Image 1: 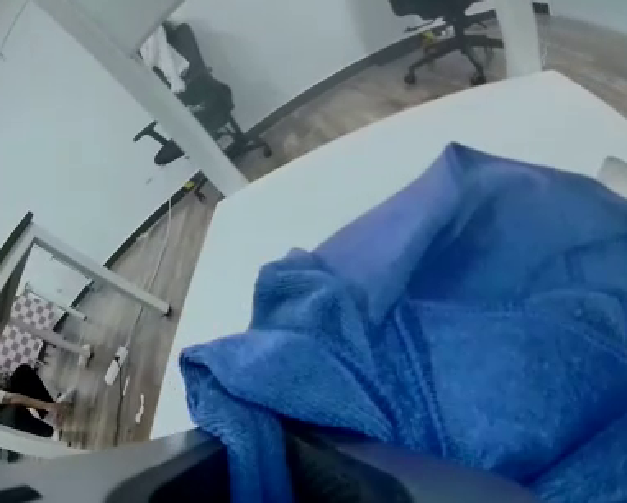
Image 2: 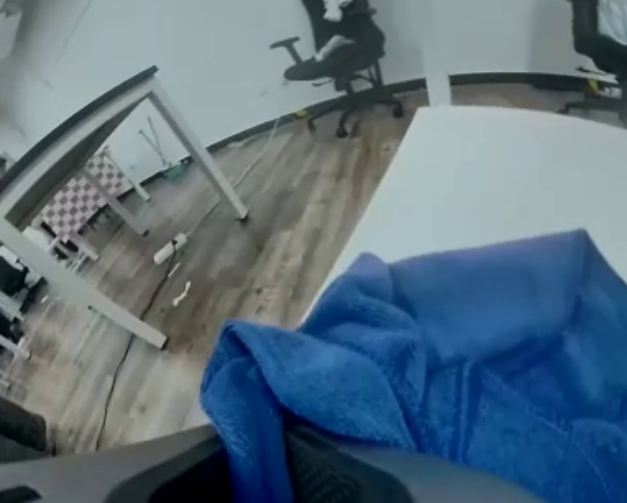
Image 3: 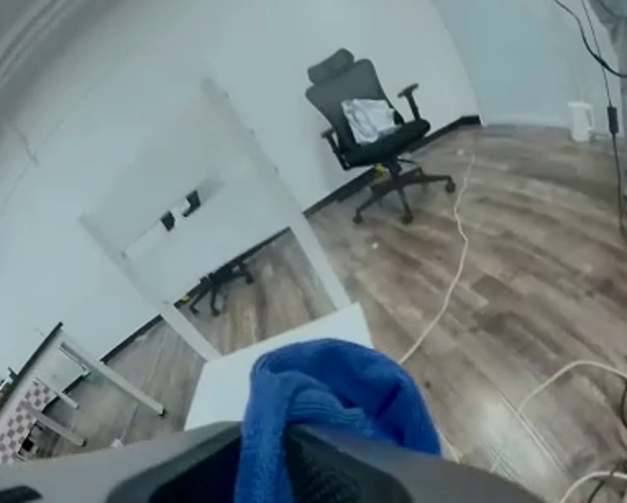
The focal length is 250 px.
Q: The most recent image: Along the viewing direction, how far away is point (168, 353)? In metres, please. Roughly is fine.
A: 1.62
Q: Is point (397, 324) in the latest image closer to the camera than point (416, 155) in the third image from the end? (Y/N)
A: N
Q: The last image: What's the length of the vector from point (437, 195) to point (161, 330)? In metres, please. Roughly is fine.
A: 2.58
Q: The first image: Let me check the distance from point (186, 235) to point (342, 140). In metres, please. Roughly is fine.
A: 1.53
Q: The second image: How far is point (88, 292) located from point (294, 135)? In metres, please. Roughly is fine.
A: 1.72
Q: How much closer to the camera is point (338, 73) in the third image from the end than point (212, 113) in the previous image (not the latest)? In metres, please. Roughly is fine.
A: 0.44
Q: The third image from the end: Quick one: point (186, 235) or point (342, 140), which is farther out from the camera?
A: point (186, 235)
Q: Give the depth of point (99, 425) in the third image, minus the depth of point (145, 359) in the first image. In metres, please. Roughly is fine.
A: 0.25
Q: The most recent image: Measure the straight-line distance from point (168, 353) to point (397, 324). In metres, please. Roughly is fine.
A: 1.70
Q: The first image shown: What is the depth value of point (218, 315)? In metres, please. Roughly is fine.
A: 0.18
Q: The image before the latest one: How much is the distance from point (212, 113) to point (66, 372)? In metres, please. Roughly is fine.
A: 2.49
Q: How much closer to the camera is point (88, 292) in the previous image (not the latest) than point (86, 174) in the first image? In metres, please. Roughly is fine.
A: 1.12
